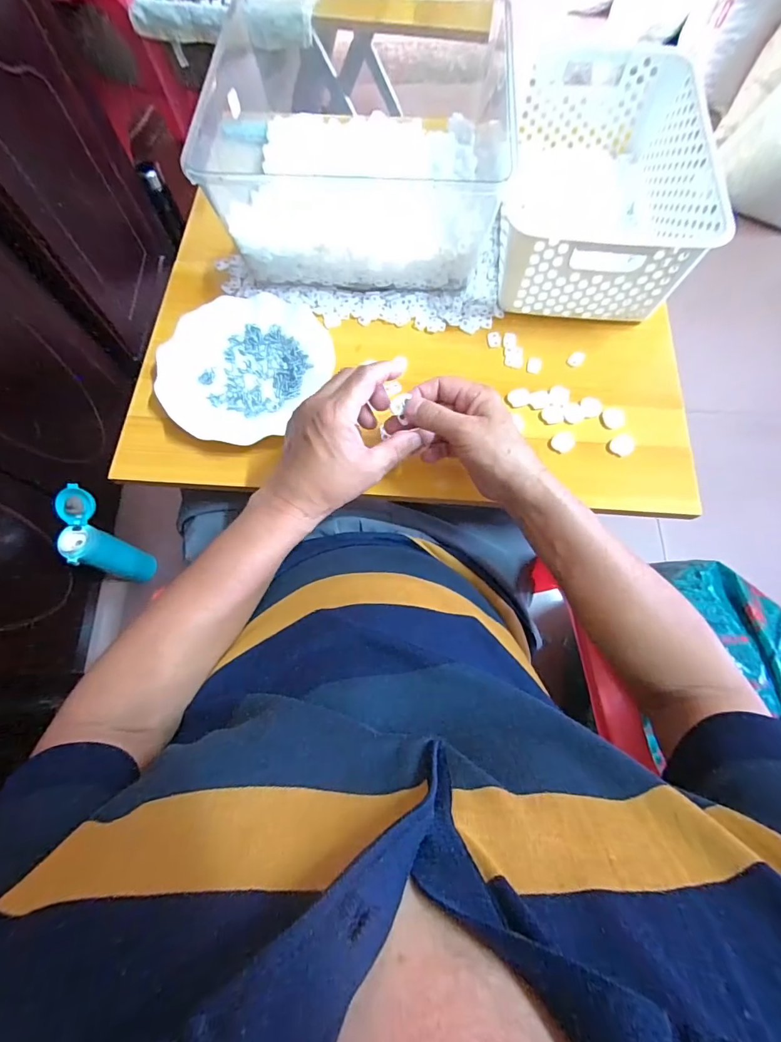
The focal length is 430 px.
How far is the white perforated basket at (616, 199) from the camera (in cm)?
49.7
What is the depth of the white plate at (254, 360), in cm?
47.6
